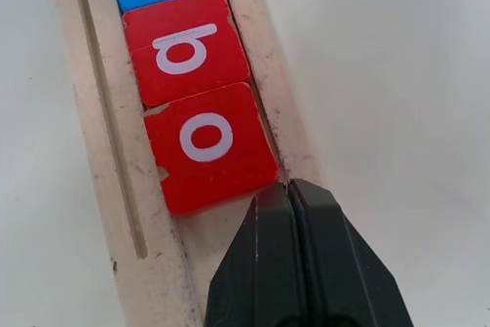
Not the length, the width: how wide is the red block @ 183,42 in metres?
0.031 meters.

distance camera the red block @ 183,42
In metres, please.
0.110 meters.

